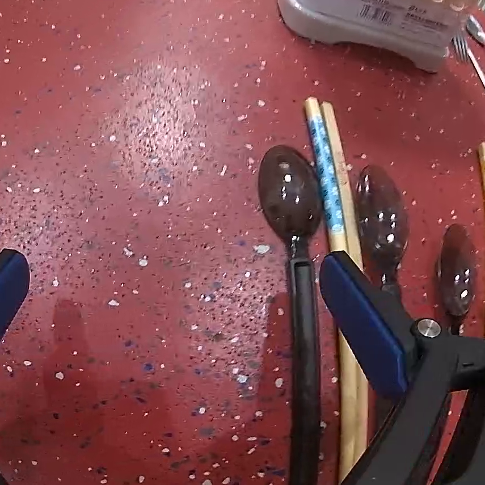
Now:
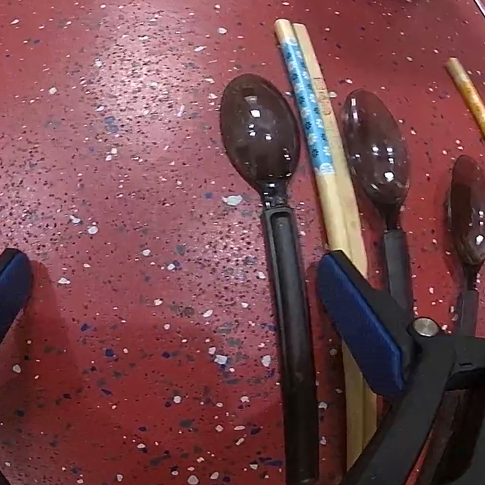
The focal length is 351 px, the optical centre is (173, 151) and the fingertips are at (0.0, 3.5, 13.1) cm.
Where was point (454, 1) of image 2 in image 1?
[463, 83]
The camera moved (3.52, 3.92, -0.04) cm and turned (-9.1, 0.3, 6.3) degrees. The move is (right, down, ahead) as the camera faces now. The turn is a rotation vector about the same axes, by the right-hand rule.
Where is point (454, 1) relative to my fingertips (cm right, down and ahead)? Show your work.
Same point in image 1: (463, 83)
Lens distortion: too large to triangulate
Estimated depth ~ 17.5 cm
Right of the camera ~ 20.4 cm
Down from the camera ~ -10.9 cm
From the fingertips = (right, down, depth) - fingertips = (20.4, -10.9, 17.5) - (0.0, 3.5, 13.1) = (20.4, -14.4, 4.4) cm
Between the fingers? no
